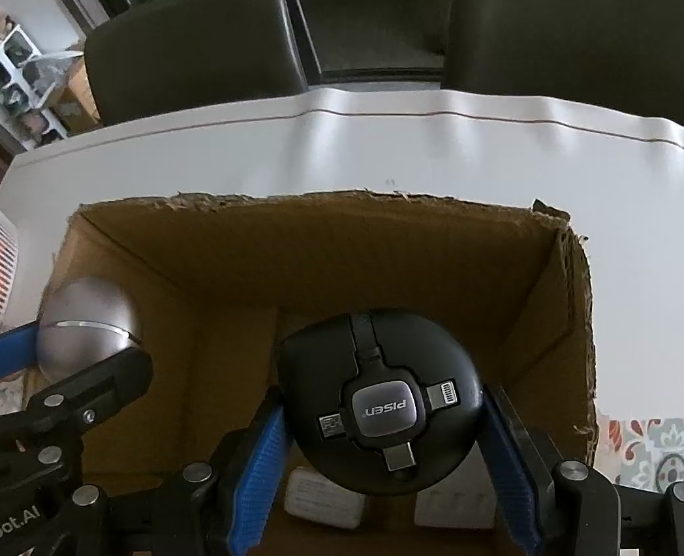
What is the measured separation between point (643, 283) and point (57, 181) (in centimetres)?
69.1

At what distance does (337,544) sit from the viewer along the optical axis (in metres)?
0.180

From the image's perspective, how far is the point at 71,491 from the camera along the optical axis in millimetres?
71

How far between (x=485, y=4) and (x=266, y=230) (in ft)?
1.489

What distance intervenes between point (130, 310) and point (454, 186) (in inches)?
10.10

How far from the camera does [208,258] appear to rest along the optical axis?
0.680ft

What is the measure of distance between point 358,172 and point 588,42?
1.209ft

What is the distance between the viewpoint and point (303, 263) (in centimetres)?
19.4

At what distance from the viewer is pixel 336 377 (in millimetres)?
101

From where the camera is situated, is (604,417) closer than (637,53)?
Yes

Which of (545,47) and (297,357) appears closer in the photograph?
(297,357)

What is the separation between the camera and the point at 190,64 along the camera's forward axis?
0.428 meters

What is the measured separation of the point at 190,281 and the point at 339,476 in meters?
0.191

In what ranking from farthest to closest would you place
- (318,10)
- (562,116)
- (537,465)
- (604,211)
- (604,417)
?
(318,10) > (562,116) > (604,211) > (604,417) > (537,465)

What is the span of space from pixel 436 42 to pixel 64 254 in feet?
5.088

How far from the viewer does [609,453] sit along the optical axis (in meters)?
0.204

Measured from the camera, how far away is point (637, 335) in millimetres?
228

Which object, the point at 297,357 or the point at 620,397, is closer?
the point at 297,357

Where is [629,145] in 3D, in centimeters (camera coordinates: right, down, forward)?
(26.2, -12.7, 28.9)

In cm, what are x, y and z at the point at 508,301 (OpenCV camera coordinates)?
(8.2, 1.1, 18.6)

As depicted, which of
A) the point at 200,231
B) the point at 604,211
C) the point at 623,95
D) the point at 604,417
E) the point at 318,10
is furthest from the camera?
the point at 318,10

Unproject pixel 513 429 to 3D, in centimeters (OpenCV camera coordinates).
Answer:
(4.0, 3.6, 8.3)

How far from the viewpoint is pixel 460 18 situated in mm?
433
